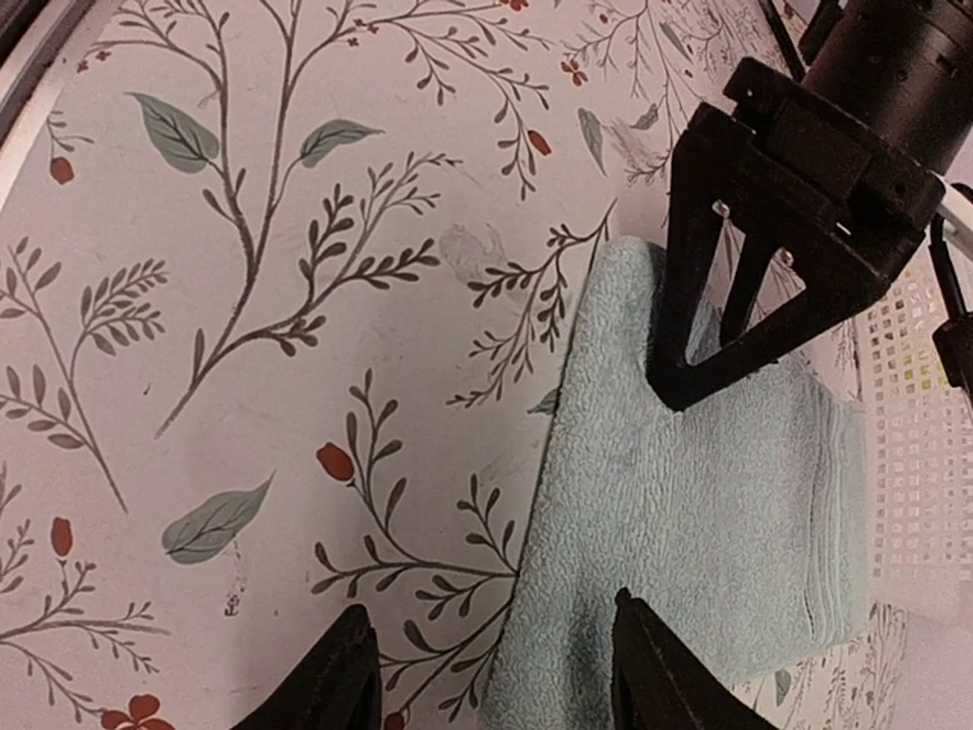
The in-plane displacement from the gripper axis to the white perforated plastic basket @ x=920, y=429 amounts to 28.8 cm right and 6.5 cm down.
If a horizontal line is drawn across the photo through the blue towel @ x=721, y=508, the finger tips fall below it.
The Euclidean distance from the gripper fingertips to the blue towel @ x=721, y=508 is 12.4 cm.
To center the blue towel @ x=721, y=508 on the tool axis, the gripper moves 8.8 cm right and 4.1 cm down.
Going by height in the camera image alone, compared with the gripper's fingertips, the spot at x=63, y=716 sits lower.
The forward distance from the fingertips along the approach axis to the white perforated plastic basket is 15.3 cm.
